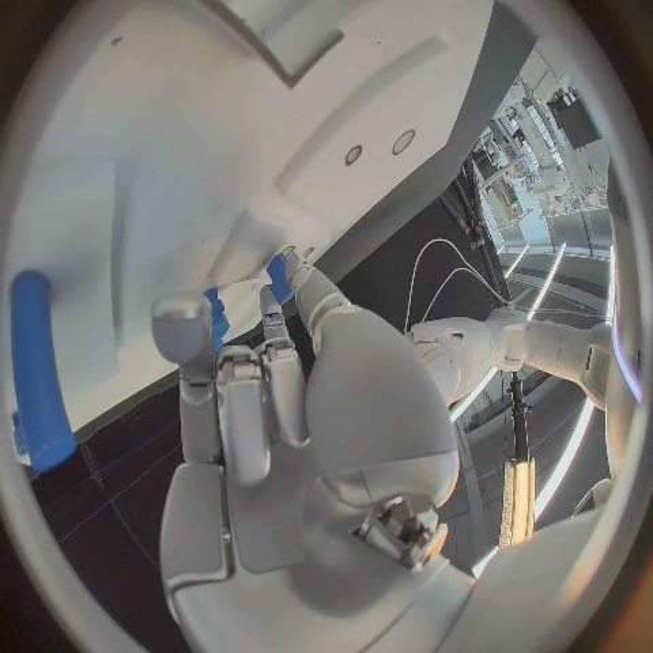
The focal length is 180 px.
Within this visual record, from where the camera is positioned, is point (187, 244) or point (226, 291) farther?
point (226, 291)

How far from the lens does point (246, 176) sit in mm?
68

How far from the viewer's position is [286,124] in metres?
0.057

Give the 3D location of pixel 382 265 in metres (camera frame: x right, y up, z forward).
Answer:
(0.225, 0.172, 0.622)

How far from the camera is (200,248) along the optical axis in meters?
0.083

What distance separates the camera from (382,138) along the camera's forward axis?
0.088 m

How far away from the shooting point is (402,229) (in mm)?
566

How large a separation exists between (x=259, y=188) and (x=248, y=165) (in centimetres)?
1.6

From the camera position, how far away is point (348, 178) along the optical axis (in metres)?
0.113

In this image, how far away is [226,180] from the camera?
2.45 inches

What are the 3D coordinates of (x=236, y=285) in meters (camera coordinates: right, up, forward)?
(-0.074, 0.029, 0.149)

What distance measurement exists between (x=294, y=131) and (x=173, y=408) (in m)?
0.839

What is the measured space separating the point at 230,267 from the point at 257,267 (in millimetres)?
28

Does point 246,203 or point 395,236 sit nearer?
point 246,203

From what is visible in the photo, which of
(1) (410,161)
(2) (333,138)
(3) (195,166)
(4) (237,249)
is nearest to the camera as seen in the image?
(3) (195,166)

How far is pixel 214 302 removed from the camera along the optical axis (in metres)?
0.124

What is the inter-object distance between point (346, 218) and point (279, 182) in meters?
0.108

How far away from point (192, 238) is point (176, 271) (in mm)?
21

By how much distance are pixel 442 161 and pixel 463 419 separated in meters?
3.514

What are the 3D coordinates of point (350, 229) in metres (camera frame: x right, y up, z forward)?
(0.041, 0.107, 0.237)

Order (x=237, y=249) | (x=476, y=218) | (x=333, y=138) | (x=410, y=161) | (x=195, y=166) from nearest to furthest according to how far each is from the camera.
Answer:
(x=195, y=166)
(x=333, y=138)
(x=237, y=249)
(x=410, y=161)
(x=476, y=218)

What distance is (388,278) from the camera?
0.628 m

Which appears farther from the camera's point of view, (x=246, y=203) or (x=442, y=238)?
(x=442, y=238)
